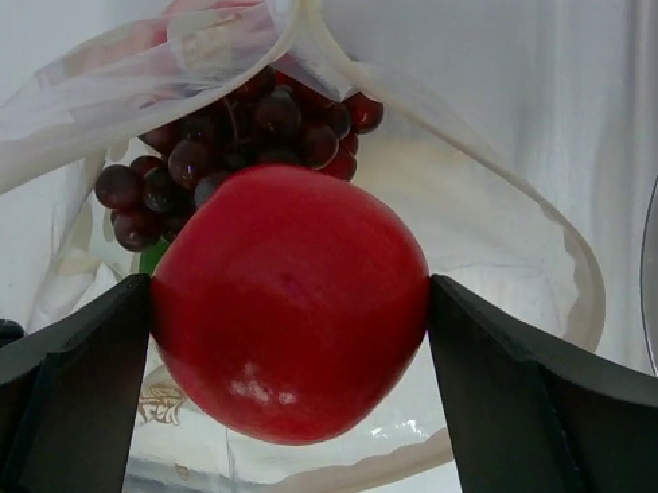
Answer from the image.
Input: Give your best guess for how wide the red round fruit at pixel x=288, y=295 is.
(1) 102mm (2) 67mm
Output: (2)
Input: Looking at this photo, what's the depth of the red round fruit at pixel x=288, y=295?
(1) 77mm (2) 122mm (3) 49mm (4) 31mm
Output: (2)
